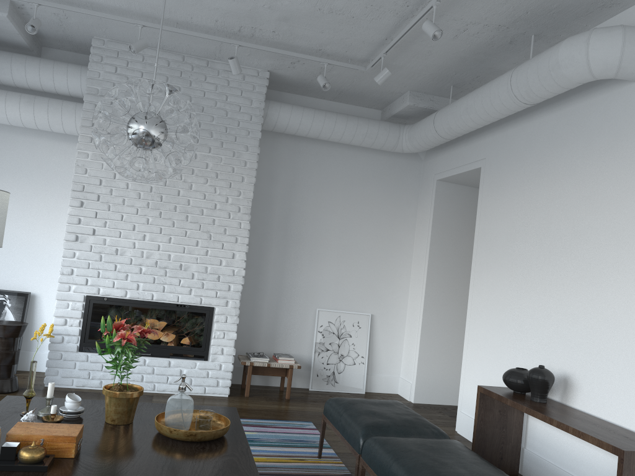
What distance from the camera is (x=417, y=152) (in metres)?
6.46

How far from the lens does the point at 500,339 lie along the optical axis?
4490 millimetres

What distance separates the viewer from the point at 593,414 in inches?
135

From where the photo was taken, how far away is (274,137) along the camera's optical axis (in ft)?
19.9

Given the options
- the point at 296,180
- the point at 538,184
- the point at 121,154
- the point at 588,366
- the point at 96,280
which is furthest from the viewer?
the point at 296,180

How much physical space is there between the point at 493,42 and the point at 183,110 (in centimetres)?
265

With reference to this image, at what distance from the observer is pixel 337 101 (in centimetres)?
621

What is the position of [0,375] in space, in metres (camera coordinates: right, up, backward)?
(-2.63, -1.14, -4.57)

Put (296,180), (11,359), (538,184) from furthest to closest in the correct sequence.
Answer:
(296,180) > (11,359) > (538,184)

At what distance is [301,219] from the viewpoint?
6103 mm

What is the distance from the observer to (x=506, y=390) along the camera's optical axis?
153 inches

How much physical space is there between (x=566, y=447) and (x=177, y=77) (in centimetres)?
447

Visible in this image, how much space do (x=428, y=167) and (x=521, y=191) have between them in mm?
1915

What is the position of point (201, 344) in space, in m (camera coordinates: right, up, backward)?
(-1.10, -1.01, -5.25)

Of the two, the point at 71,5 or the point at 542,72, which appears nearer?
the point at 542,72

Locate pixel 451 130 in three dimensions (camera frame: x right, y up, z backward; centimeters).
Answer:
(122, 98, -503)

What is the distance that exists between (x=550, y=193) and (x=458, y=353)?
8.36ft

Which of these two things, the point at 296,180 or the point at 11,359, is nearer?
the point at 11,359

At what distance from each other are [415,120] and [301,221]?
1705 mm

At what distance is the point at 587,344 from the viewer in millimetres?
3548

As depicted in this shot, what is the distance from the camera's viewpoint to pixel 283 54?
4.80 meters

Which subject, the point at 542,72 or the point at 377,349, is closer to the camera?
the point at 542,72

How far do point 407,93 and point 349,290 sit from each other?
2219mm
